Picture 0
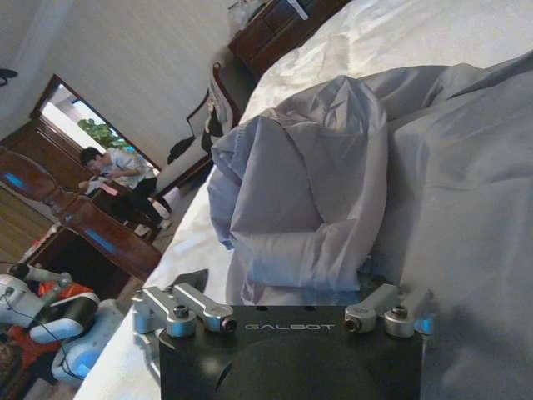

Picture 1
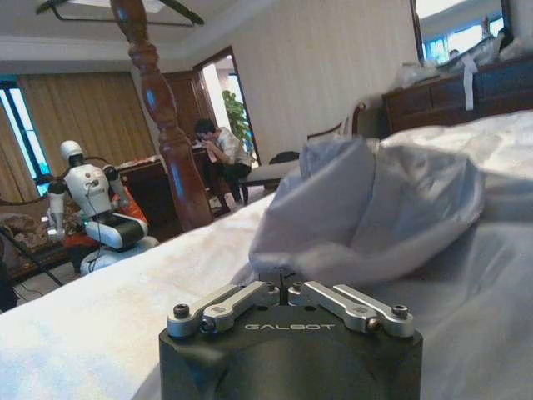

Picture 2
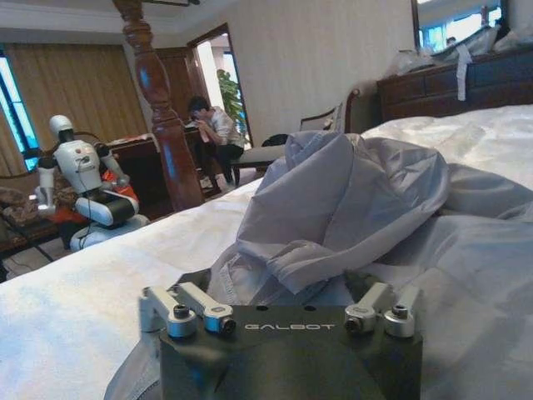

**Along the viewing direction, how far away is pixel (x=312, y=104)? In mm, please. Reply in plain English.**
The distance between the lens and pixel (x=312, y=104) is 4000mm.

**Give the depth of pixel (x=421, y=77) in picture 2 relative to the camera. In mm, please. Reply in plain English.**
The distance from the camera to pixel (x=421, y=77) in picture 2 is 2698mm.

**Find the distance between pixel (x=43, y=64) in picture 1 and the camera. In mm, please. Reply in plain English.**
The camera sees pixel (x=43, y=64) in picture 1 at a depth of 3900mm.

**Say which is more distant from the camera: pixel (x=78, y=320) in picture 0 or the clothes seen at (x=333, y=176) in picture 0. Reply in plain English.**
Measured from the camera, the farther of pixel (x=78, y=320) in picture 0 and the clothes seen at (x=333, y=176) in picture 0 is pixel (x=78, y=320) in picture 0.

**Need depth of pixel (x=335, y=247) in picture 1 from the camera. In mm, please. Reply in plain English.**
The distance from the camera to pixel (x=335, y=247) in picture 1 comes out to 263mm.

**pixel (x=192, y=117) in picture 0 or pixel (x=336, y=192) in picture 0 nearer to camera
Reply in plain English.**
Between pixel (x=192, y=117) in picture 0 and pixel (x=336, y=192) in picture 0, the one more in the foreground is pixel (x=336, y=192) in picture 0.

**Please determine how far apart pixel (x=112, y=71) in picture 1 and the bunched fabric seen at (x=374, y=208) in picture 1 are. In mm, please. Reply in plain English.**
distance from pixel (x=112, y=71) in picture 1 to the bunched fabric seen at (x=374, y=208) in picture 1 is roughly 5728mm

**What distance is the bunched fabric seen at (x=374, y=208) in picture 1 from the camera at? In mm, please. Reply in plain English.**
The distance from the camera to the bunched fabric seen at (x=374, y=208) in picture 1 is 292mm.

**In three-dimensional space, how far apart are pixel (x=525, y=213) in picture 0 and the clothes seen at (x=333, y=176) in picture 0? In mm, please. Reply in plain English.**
The real-world distance between pixel (x=525, y=213) in picture 0 and the clothes seen at (x=333, y=176) in picture 0 is approximately 166mm.

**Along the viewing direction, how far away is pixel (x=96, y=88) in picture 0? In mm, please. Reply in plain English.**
Pixel (x=96, y=88) in picture 0 has a depth from the camera of 4036mm.

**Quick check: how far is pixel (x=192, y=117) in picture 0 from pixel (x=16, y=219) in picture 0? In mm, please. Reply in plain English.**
Taking depth into account, pixel (x=192, y=117) in picture 0 and pixel (x=16, y=219) in picture 0 are 3008mm apart.

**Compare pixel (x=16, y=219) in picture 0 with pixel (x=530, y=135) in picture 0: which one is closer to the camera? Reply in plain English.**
Comparing pixel (x=16, y=219) in picture 0 and pixel (x=530, y=135) in picture 0, the smaller distance from the camera belongs to pixel (x=530, y=135) in picture 0.

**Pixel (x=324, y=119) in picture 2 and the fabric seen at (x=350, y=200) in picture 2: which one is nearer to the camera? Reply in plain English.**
Of pixel (x=324, y=119) in picture 2 and the fabric seen at (x=350, y=200) in picture 2, the camera is closer to the fabric seen at (x=350, y=200) in picture 2.

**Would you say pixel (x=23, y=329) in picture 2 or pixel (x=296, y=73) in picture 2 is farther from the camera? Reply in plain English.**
From the camera's viewpoint, the farther of pixel (x=23, y=329) in picture 2 and pixel (x=296, y=73) in picture 2 is pixel (x=296, y=73) in picture 2.

